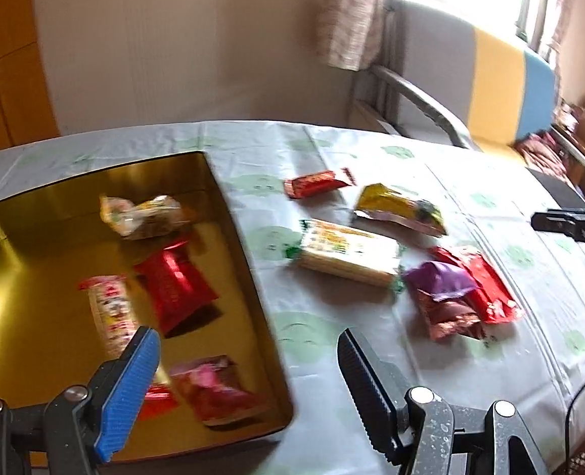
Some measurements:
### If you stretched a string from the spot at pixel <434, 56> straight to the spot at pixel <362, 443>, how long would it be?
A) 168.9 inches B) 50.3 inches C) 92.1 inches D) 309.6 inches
B)

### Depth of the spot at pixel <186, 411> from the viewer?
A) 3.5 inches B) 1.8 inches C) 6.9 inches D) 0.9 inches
C)

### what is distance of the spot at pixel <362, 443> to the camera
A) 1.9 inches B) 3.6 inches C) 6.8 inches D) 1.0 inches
C)

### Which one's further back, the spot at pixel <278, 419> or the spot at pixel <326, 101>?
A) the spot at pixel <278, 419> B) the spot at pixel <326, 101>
B)

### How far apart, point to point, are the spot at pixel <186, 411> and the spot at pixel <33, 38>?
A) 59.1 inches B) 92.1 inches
A)

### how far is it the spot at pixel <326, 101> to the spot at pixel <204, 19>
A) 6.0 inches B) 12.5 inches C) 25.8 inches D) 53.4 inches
C)

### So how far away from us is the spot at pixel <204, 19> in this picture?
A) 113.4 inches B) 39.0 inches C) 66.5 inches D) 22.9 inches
B)

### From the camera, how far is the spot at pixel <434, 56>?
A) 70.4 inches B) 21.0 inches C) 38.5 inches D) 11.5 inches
C)

